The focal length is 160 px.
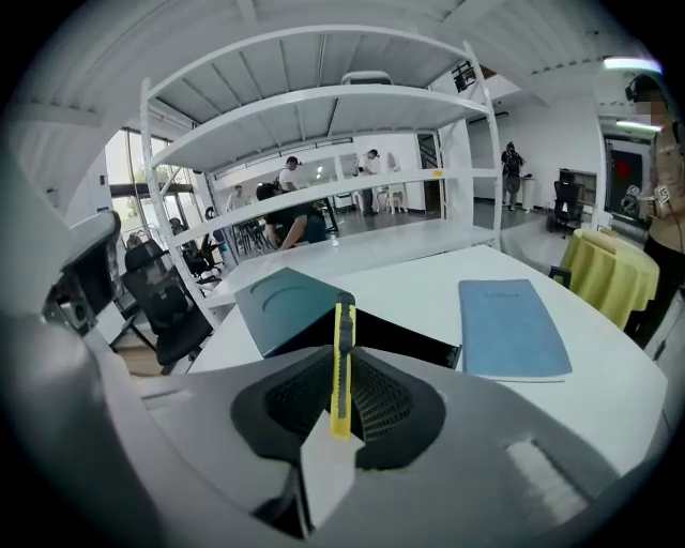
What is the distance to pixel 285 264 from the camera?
3.217 ft

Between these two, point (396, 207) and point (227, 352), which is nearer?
point (227, 352)

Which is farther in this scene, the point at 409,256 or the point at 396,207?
the point at 396,207

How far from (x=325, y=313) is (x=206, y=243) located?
8.026 ft

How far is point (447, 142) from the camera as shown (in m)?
1.010

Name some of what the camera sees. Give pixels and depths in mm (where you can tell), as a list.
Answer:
- black box [405,340]
- slim yellow utility knife [341,364]: 102 mm
- teal lid [287,304]: 256 mm

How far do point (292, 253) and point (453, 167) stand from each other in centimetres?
152.4

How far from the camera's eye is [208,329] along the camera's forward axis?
1.080 m

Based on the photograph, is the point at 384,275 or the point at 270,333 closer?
the point at 270,333

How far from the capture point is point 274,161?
5.019m

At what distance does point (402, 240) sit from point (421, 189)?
2747 mm

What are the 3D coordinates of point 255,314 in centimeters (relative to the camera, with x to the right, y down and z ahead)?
(-14.4, 7.7, 24.3)

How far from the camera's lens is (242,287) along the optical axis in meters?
0.777

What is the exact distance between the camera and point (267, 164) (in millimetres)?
5020

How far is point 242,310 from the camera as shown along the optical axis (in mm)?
257

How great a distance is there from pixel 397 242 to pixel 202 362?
1.062 metres

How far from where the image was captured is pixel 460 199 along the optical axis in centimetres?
119.6

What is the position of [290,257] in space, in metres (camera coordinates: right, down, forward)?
(-0.359, -0.074, 1.088)
